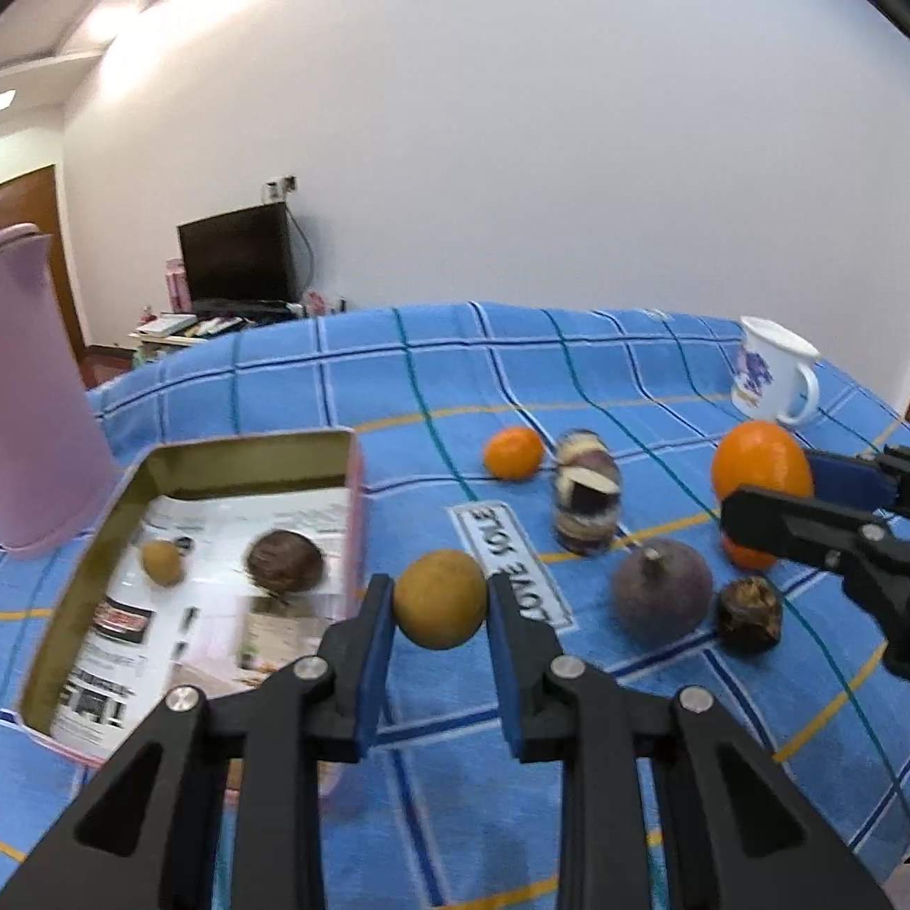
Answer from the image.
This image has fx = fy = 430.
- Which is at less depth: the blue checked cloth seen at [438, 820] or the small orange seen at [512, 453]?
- the blue checked cloth
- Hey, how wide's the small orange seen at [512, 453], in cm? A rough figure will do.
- about 4 centimetres
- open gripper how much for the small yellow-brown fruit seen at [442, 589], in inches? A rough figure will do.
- about 1 inch
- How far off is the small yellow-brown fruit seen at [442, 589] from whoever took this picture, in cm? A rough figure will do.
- about 11 centimetres
